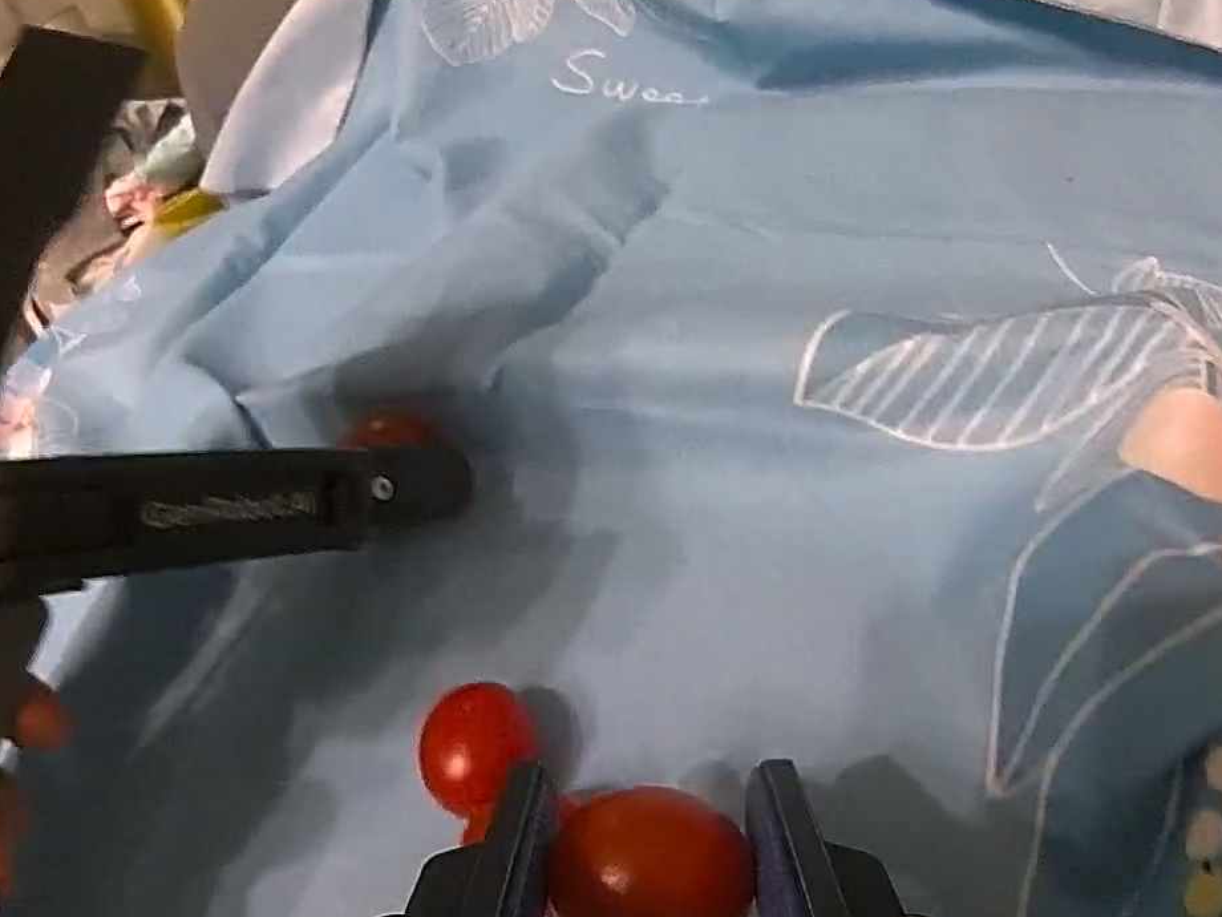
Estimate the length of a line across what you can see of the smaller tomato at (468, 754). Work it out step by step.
Real span ≈ 2.8 cm
Endpoints: (434, 801), (514, 693)
Apparent span = √((514 − 434)² + (801 − 693)²) = 134 px
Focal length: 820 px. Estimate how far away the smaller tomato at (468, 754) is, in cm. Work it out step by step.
Distance = focal length × real span / apparent span = 820 × 2.8 / 134 = 17.1 cm
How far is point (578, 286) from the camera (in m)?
0.258
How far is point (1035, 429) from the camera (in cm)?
16.9
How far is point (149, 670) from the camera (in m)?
0.216
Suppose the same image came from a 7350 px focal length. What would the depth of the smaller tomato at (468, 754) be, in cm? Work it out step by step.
Distance = focal length × real span / apparent span = 7350 × 2.8 / 134 = 153.6 cm
